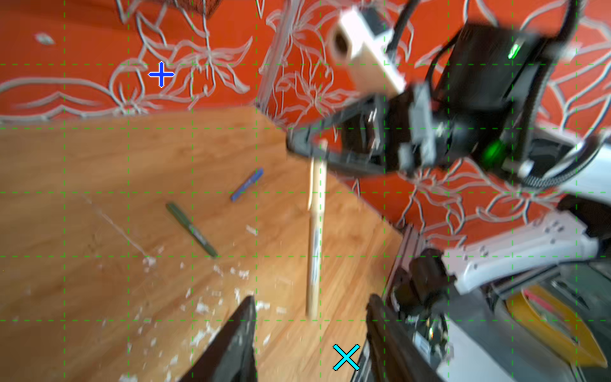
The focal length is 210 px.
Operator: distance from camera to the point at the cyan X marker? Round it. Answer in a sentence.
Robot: Measured from the camera, the point at the cyan X marker is 36 cm away.
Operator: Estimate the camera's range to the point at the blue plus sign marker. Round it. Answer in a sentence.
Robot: The point at the blue plus sign marker has a depth from the camera of 56 cm.
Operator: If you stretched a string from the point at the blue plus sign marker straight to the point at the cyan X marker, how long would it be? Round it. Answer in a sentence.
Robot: The direct distance between the point at the blue plus sign marker and the point at the cyan X marker works out to 74 cm.
